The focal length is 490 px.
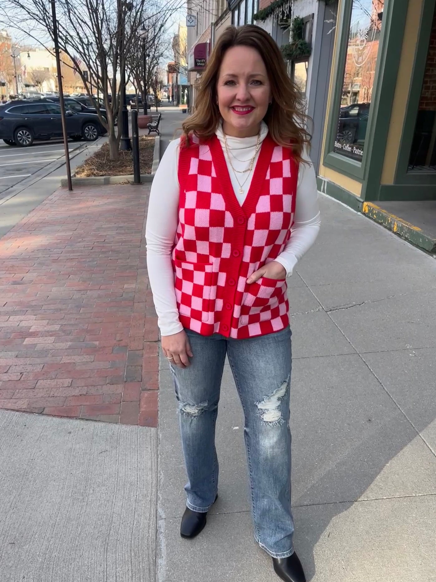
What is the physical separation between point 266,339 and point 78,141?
20.3 metres

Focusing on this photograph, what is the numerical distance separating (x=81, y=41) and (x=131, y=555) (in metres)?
12.7

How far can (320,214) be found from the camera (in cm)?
701

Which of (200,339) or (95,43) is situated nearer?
(200,339)

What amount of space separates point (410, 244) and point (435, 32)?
289 centimetres

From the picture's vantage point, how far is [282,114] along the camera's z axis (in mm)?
1725

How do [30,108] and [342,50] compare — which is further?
[30,108]

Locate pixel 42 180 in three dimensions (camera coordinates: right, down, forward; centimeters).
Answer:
(-420, -263, 1181)

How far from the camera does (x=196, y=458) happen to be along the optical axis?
2.06 metres

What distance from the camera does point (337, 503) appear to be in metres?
2.32

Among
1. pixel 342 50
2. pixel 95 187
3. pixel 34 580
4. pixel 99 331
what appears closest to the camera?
pixel 34 580

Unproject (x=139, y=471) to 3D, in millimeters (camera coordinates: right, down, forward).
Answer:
(-410, 937, 2566)

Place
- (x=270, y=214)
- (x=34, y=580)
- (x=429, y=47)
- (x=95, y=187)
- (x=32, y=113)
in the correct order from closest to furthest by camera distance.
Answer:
(x=270, y=214)
(x=34, y=580)
(x=429, y=47)
(x=95, y=187)
(x=32, y=113)

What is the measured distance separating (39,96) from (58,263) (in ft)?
185

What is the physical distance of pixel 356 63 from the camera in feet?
23.8

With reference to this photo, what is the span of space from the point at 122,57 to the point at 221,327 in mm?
12637

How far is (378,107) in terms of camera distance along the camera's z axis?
6.34 m

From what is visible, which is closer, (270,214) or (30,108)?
(270,214)

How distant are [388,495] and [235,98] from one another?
190 centimetres

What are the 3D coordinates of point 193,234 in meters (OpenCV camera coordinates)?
(-0.08, -0.19, 1.67)

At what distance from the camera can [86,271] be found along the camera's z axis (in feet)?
18.5

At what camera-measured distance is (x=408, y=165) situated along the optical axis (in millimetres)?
6742

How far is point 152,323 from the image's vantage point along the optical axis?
4.27 metres
